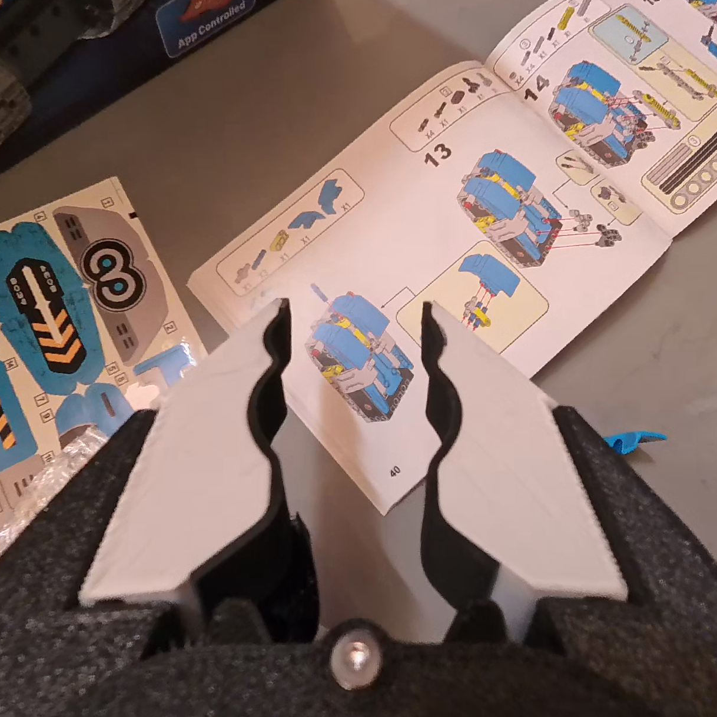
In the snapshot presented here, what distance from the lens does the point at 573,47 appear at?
0.227 meters

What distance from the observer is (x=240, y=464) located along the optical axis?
0.265 feet

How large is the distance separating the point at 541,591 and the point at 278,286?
6.32 inches

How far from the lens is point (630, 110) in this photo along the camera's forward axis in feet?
0.726

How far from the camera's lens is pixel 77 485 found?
0.254 feet

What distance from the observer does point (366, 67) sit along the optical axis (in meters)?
0.236

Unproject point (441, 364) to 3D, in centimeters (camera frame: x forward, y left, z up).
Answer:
(10.6, -1.9, -0.1)

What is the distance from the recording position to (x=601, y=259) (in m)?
0.196

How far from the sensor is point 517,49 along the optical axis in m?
0.229

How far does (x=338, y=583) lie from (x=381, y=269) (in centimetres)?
12.4

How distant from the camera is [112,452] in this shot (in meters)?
0.083

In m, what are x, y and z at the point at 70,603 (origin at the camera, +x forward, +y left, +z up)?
(0.061, 0.036, -0.031)

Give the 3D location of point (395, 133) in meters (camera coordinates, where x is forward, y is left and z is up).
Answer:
(0.207, -0.017, 0.099)

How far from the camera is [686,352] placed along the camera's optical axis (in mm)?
209

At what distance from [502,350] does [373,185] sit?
0.090m
